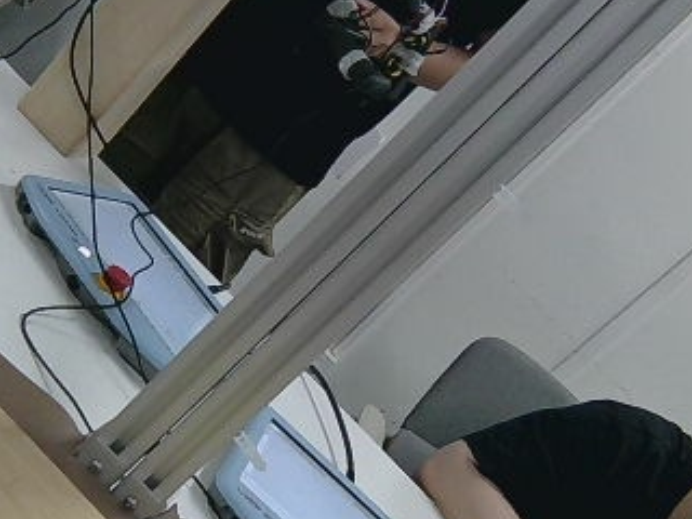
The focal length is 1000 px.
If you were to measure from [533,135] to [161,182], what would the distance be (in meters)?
1.185

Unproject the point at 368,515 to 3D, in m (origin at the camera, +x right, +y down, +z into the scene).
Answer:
(0.025, 0.283, 1.089)

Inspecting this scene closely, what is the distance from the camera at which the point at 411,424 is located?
1.829 meters

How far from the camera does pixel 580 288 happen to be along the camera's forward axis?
2.486 meters

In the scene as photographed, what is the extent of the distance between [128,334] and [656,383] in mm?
1810

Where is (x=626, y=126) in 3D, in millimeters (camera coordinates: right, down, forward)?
(654, -309, 2397)

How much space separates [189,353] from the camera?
612 mm

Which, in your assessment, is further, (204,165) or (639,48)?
(204,165)

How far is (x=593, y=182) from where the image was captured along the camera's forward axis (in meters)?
2.434

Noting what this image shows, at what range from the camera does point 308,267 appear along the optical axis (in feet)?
1.931

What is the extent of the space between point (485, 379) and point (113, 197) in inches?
33.03

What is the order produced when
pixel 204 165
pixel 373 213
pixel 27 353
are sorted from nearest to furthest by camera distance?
1. pixel 373 213
2. pixel 27 353
3. pixel 204 165

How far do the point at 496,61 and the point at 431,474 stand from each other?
0.909m

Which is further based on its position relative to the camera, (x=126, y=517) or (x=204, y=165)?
(x=204, y=165)

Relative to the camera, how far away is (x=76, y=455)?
0.633 meters

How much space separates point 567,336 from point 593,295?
12.1 cm

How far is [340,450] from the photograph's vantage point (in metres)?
1.215

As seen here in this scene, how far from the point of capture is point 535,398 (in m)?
1.784

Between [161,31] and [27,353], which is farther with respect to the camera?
[161,31]

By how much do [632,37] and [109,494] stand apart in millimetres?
411

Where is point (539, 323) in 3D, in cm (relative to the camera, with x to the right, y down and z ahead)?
(48.5, 16.1, 252.2)

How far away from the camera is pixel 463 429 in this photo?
178.6cm

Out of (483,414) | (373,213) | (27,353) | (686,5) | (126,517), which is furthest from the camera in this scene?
(483,414)
